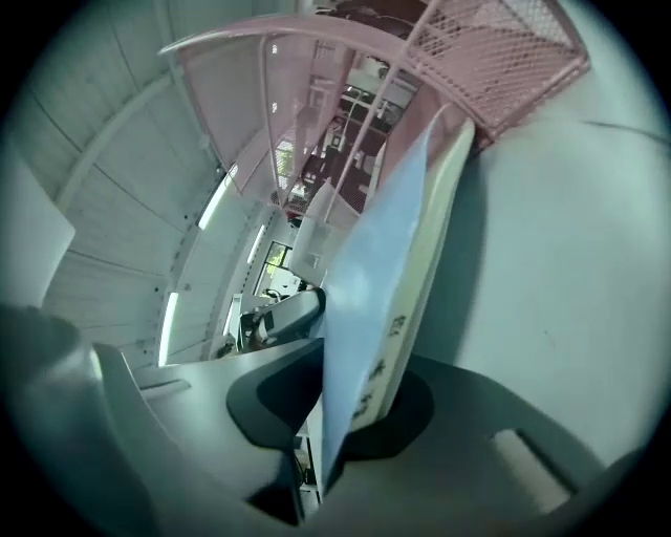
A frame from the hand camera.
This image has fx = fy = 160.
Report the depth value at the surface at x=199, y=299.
275.5 centimeters

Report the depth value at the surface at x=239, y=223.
363.9 centimeters

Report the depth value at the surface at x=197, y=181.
180.2 centimeters

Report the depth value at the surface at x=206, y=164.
180.3 centimeters

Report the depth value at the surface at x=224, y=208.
279.6 centimeters

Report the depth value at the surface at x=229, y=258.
368.6 centimeters

